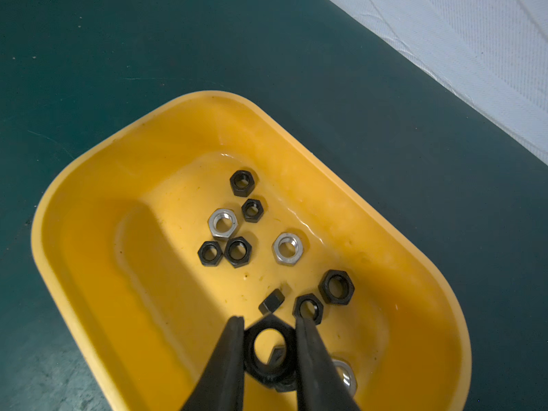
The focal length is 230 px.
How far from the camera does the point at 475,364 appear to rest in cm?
18.8

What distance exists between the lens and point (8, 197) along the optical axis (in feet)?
0.674

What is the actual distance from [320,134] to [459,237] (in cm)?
16.9

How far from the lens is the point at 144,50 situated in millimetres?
298

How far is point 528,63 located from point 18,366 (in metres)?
0.527

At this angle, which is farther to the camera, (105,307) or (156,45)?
(156,45)

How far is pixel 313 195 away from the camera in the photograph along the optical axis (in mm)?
186

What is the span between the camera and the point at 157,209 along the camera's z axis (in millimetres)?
207

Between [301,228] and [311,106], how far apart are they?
15.4cm

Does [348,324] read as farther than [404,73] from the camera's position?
No

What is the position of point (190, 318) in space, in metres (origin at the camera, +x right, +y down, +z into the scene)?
(-0.064, 0.081, 0.176)

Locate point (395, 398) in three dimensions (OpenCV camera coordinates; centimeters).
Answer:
(7.6, 11.3, 15.0)

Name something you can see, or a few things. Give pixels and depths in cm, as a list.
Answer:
- black nut (266, 374): 8.6 cm
- storage box (89, 200): 16.1 cm

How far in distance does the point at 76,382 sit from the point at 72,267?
88 mm

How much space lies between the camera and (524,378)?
188 millimetres

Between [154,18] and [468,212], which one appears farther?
[154,18]

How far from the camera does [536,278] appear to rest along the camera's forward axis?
0.724ft

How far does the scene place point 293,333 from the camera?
9.1 centimetres
